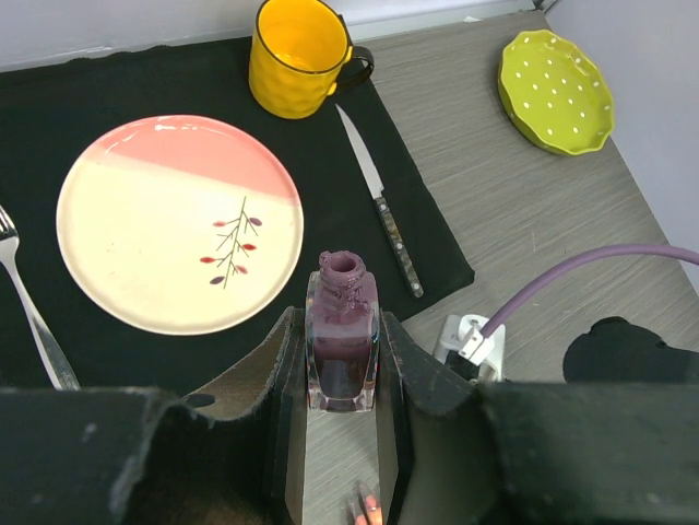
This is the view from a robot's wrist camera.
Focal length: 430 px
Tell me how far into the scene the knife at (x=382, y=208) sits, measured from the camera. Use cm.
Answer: 46.1 cm.
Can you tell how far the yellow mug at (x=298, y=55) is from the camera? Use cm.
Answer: 45.4 cm.
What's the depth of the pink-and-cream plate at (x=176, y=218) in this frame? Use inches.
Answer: 15.3 in.
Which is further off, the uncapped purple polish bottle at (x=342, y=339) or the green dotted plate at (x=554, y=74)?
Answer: The green dotted plate.
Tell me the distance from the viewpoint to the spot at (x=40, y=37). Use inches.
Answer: 14.9 in.
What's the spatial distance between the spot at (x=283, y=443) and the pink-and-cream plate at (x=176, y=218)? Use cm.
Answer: 35.2 cm.
